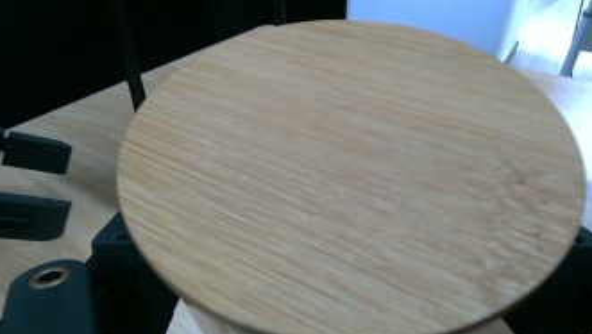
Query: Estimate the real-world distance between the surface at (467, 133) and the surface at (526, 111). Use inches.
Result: 0.6 in
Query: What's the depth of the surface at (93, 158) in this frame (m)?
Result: 0.343 m
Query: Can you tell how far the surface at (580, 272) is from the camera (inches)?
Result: 3.0 in
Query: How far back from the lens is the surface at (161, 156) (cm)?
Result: 7.8 cm
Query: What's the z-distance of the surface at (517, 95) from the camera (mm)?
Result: 87 mm
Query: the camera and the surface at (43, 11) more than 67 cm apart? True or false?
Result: True
